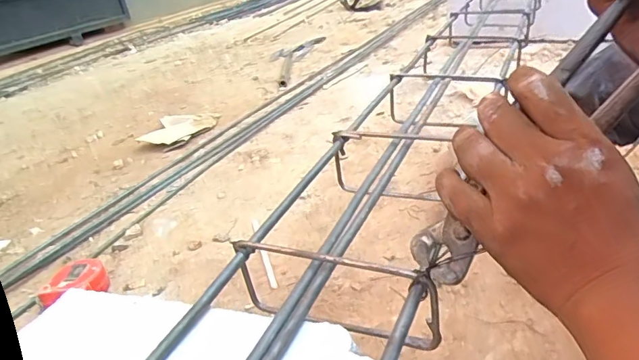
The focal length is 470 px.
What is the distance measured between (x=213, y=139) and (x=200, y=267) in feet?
1.77

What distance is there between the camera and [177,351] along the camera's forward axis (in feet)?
0.89

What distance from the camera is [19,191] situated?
3.550 ft

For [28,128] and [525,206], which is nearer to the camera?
[525,206]

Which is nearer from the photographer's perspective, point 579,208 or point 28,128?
point 579,208

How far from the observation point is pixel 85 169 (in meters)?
1.12

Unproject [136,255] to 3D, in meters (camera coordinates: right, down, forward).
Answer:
(-0.292, 0.120, 0.754)

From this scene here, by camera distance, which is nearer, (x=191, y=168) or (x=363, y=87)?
(x=191, y=168)

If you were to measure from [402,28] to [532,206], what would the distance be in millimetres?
2020

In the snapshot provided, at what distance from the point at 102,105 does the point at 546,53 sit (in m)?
1.51

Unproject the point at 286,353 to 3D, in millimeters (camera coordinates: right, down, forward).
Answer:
(-18, 94, 257)

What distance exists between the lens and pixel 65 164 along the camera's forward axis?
120.2cm

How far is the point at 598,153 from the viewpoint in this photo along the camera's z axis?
0.753 ft

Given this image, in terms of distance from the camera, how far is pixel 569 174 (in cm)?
23.1

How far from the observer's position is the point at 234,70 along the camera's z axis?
1.91 meters

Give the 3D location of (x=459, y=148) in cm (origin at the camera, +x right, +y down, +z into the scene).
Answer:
(7.7, -1.7, 25.8)

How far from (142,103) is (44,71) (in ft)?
4.32

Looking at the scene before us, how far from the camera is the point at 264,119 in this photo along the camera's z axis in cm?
124.2

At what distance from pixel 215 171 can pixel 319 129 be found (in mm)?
272

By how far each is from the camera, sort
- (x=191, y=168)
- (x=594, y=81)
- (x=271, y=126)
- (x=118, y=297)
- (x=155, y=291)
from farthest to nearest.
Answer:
(x=271, y=126)
(x=191, y=168)
(x=155, y=291)
(x=594, y=81)
(x=118, y=297)

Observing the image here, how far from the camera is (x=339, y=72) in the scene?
1.57m

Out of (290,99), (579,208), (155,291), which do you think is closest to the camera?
(579,208)

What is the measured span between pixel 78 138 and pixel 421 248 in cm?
134.6
